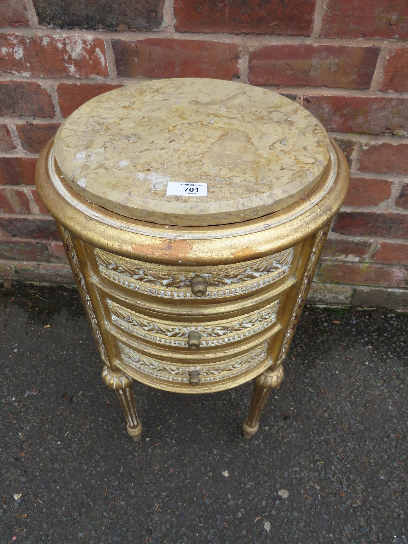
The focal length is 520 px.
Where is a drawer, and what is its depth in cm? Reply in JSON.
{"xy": [183, 276], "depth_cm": 66.1}
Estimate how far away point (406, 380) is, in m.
1.235
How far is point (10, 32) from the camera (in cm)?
97.7
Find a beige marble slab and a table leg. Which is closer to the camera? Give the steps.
Beige marble slab: at (191, 150), depth ≈ 69.5 cm
Table leg: at (261, 398), depth ≈ 99.8 cm
Comparison: 69.5 < 99.8
Answer: beige marble slab
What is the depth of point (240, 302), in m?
0.716
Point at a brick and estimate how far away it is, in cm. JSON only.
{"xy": [313, 66], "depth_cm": 95.7}
